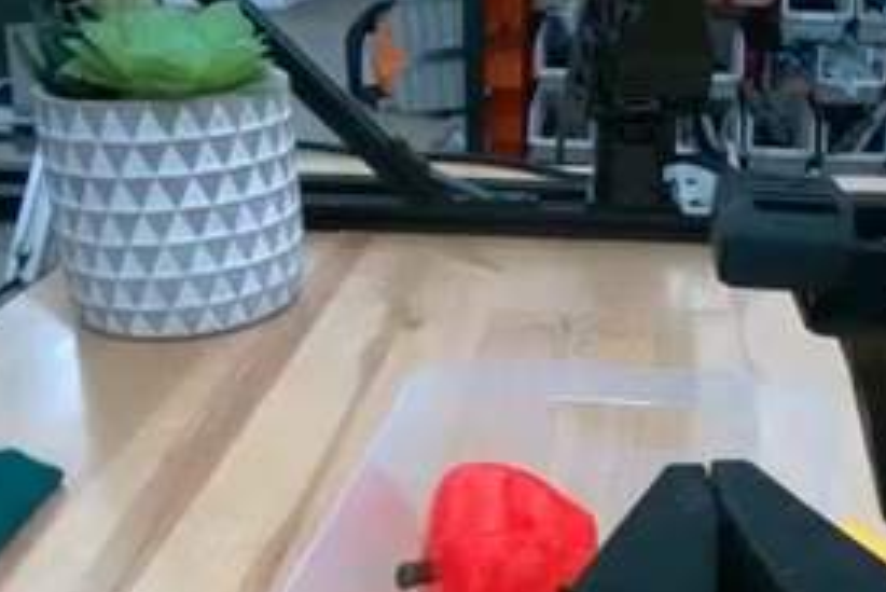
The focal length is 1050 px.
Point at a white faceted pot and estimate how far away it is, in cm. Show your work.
Pixel: (169, 173)
Edges: (52, 220), (300, 196)
Size in pixels = sqrt((300 - 52)**2 + (220 - 196)**2) = 249 px
Actual size ~ 12.8 cm
Depth = focal length * actual size / size in pixels = 1050 * 12.8 / 249 = 54.0 cm
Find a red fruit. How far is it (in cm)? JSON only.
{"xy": [509, 551], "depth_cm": 32.8}
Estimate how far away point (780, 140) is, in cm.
243.6
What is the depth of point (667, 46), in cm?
63.6
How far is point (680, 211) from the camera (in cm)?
73.0
